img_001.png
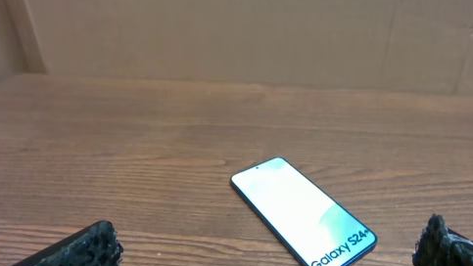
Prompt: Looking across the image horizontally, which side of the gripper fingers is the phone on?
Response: Right

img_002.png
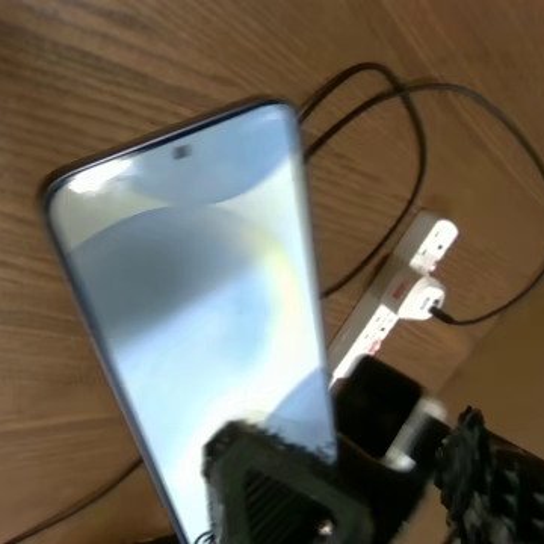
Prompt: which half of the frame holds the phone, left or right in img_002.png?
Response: Left

